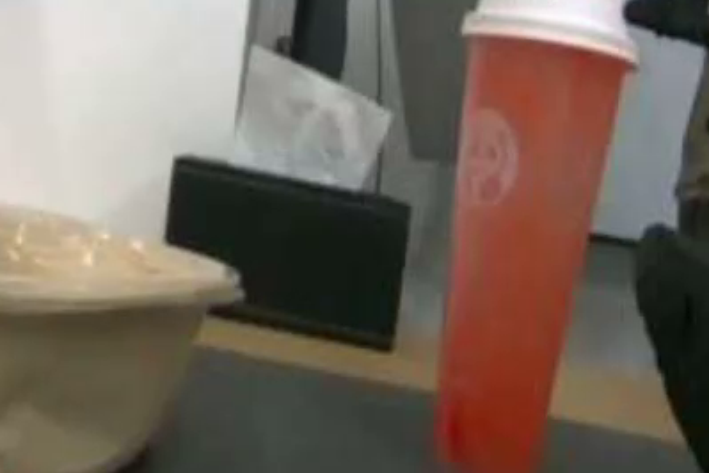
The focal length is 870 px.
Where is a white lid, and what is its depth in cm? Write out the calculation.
Pixel: (569, 15)
Endpoints: (481, 0), (626, 28)
Size in the image = sqrt((626 - 481)^2 + (28 - 0)^2) = 148 px
Actual size ≈ 6.9 cm
Distance from the camera = focal length * actual size / size in the image = 870 * 6.9 / 148 = 40.6 cm
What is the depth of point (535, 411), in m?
0.442
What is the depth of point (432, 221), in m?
2.801
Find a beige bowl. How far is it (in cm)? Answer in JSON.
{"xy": [71, 347], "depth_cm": 29.5}
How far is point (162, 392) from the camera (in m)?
0.352
